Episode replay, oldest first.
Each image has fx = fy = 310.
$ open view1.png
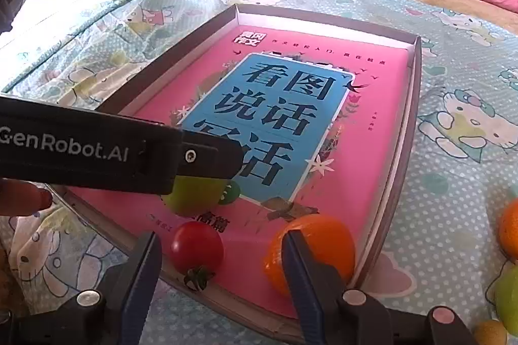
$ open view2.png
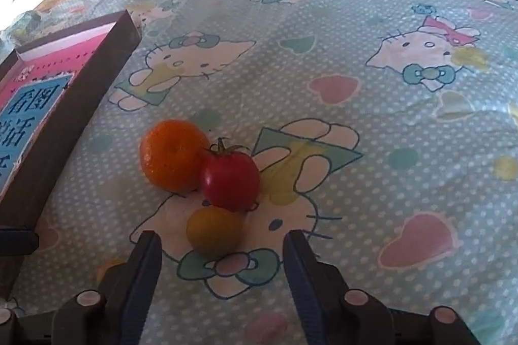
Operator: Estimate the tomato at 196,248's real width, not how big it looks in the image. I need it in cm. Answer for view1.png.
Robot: 2.6 cm
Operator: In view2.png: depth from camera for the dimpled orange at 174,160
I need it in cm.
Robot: 16.2 cm
